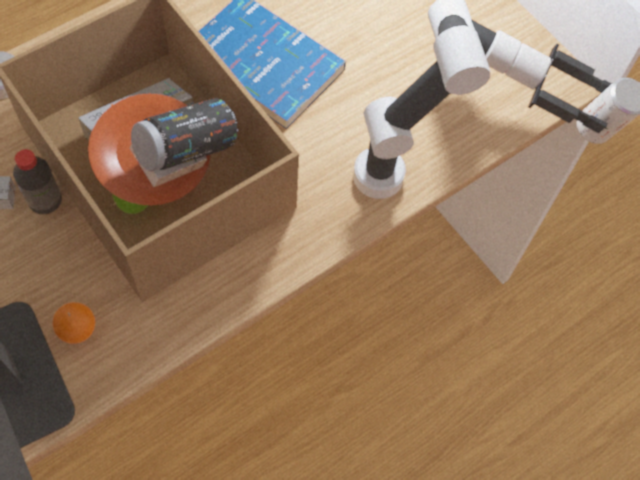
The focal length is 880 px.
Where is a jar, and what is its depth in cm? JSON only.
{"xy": [183, 135], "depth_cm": 130.2}
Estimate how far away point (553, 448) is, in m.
2.201
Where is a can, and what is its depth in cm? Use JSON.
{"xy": [613, 109], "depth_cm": 141.5}
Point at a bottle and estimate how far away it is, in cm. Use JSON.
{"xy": [36, 182], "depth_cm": 136.9}
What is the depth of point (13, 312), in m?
1.363
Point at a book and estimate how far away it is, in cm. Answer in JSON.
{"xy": [272, 59], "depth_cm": 158.2}
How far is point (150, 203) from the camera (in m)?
1.386
